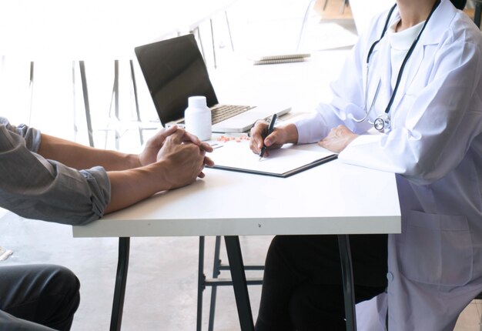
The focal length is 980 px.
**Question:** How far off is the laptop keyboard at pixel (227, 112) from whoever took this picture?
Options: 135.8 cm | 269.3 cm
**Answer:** 269.3 cm

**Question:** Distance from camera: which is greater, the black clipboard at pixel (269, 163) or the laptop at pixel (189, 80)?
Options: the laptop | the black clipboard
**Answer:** the laptop

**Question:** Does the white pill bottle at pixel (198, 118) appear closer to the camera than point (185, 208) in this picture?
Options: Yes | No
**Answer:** No

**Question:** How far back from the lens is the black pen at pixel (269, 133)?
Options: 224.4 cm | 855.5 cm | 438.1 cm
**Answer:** 224.4 cm

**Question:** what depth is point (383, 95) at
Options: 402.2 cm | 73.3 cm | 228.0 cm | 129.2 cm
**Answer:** 228.0 cm

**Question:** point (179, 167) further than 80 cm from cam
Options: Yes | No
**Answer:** Yes

